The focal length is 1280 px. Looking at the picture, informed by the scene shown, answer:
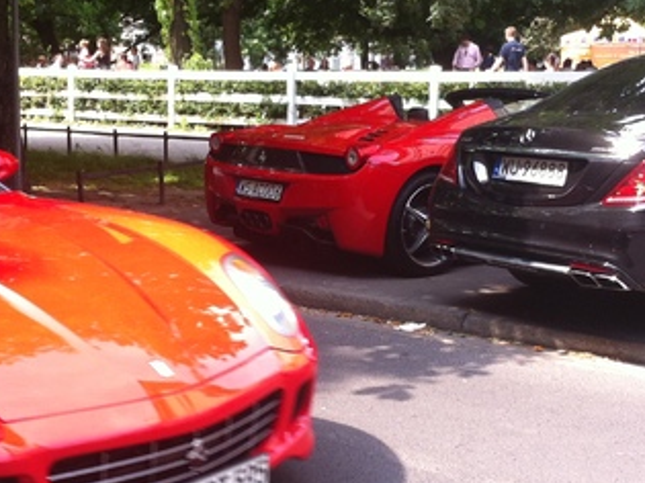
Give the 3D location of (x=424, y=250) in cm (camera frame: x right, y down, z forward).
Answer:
(68, 6, 854)

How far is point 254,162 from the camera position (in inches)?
345

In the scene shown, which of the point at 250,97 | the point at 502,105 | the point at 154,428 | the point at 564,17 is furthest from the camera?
the point at 564,17

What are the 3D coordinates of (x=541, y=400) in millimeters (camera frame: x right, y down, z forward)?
(975, 706, 5802)

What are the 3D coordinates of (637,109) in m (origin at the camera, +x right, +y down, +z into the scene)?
(1.71, -0.72, 7.01)

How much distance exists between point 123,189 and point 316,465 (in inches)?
361

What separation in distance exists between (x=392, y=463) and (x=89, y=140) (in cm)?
1900

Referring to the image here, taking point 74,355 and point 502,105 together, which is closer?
point 74,355

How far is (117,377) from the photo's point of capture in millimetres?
3554

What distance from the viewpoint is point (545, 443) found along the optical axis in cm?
514

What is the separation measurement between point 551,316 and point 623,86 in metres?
1.38

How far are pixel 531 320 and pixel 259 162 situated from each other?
2.41 m

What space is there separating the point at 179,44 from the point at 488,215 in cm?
2312

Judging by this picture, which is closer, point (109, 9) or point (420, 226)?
point (420, 226)

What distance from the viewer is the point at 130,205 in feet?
40.4

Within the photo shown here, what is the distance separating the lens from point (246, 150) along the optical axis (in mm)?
8834

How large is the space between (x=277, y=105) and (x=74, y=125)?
19.6 ft

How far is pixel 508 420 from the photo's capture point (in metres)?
5.46

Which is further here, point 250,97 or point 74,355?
point 250,97

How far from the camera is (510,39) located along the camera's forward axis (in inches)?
964

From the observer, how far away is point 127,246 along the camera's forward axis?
4353mm

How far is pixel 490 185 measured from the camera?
23.1 feet

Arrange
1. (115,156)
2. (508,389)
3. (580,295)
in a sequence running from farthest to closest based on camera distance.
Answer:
(115,156)
(580,295)
(508,389)
